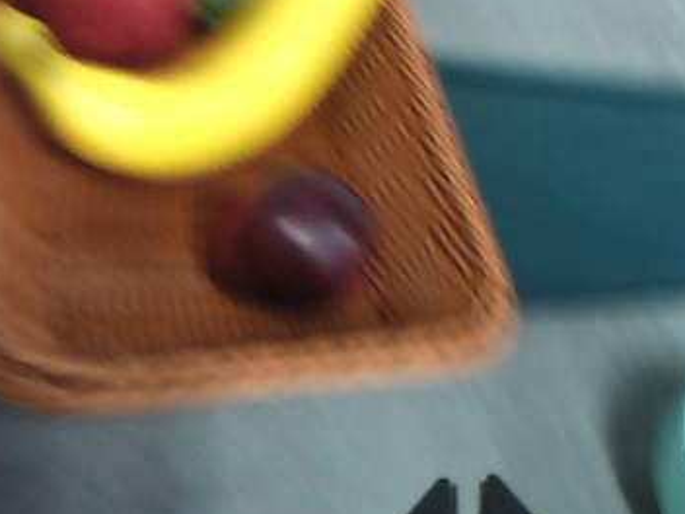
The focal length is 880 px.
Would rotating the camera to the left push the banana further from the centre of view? No
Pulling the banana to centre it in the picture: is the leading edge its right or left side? Right
